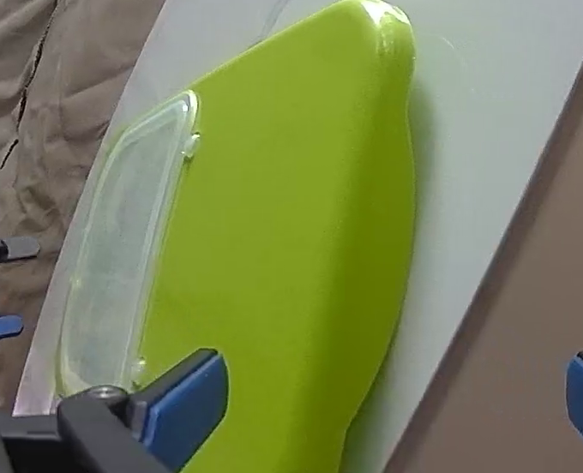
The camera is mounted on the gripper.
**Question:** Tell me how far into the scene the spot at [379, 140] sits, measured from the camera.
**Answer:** 207 mm.

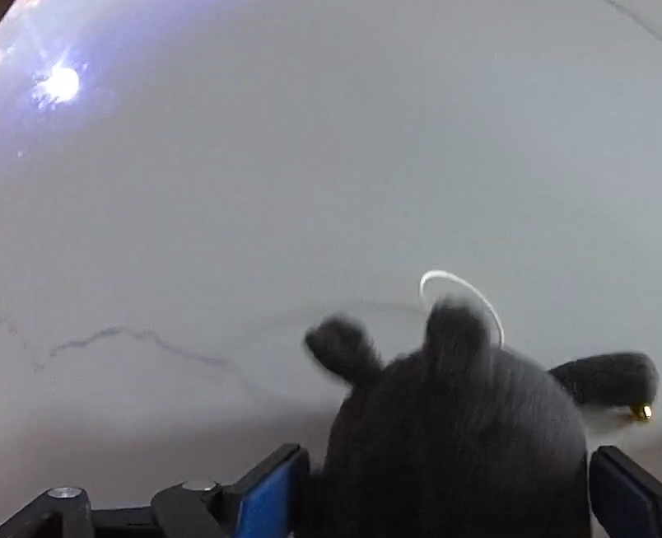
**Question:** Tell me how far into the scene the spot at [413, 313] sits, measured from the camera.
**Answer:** 219 mm.

